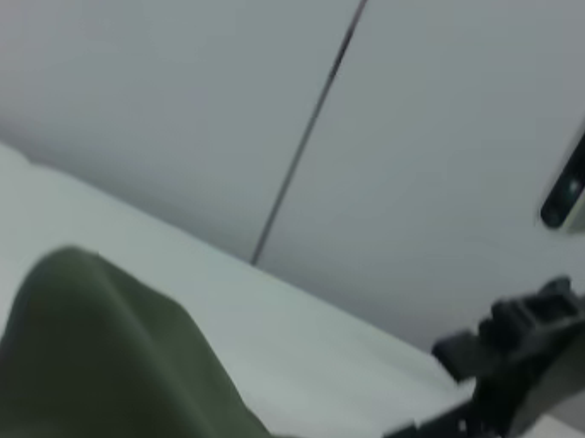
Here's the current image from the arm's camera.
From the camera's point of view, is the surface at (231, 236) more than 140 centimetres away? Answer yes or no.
no
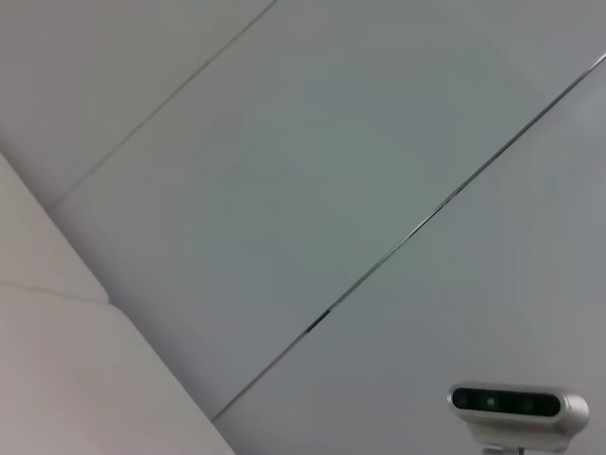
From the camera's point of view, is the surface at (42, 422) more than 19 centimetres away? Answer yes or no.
yes
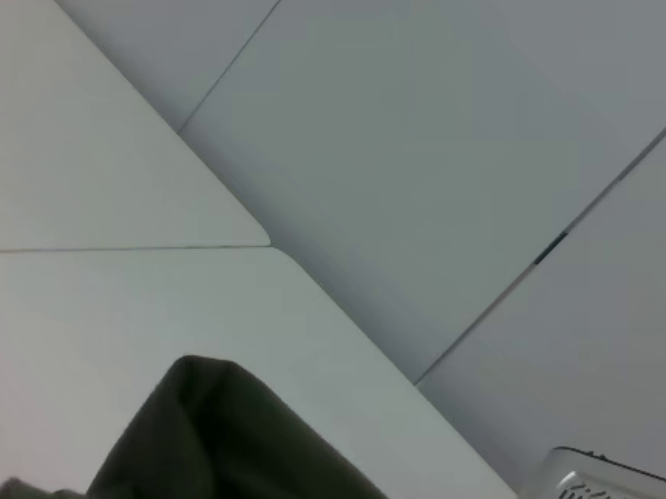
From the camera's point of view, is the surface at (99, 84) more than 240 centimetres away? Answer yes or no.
no
